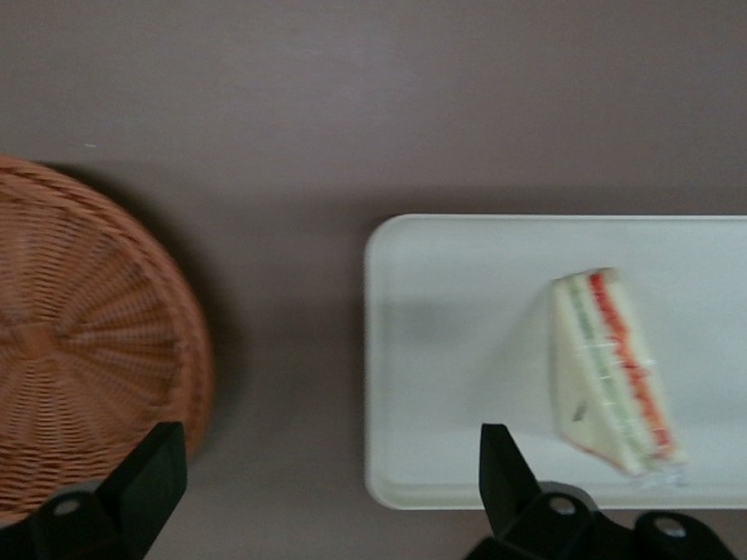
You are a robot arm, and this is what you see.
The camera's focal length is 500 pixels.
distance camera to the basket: 40 centimetres
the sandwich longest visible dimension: 15 centimetres
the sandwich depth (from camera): 35 centimetres
